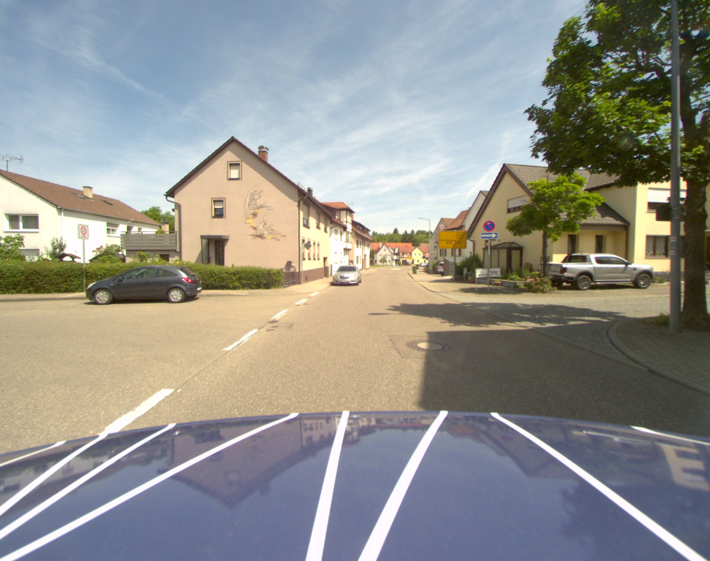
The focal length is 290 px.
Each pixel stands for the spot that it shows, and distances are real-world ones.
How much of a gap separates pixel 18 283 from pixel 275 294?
36.4 feet

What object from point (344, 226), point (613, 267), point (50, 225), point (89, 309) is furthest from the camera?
point (344, 226)

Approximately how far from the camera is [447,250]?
4726 cm

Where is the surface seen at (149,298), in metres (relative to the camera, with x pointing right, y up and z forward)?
(-7.80, -0.66, 10.75)

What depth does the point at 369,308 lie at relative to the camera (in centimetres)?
960

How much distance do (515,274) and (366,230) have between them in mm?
43119

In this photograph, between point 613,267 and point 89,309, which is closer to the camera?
point 89,309

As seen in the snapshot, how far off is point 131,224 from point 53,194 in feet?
20.9

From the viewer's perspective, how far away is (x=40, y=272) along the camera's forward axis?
12.5 meters

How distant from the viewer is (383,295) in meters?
13.1

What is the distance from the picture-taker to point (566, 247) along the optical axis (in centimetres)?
1746

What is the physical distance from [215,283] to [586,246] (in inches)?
839

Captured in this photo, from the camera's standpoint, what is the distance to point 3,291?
1239 cm

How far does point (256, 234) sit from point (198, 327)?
474 inches

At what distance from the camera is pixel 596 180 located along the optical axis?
768 inches

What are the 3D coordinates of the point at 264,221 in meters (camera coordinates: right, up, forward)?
(-5.95, 3.90, 18.58)

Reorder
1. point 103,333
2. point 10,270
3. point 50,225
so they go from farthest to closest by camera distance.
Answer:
1. point 50,225
2. point 10,270
3. point 103,333

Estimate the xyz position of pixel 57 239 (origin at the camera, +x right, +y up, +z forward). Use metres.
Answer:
(-22.43, 3.10, 20.99)

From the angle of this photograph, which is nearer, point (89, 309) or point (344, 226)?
point (89, 309)

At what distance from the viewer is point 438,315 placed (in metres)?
8.64

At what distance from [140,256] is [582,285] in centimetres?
2375

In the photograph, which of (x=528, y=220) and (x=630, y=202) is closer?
(x=528, y=220)

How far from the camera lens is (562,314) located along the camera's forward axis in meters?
8.89
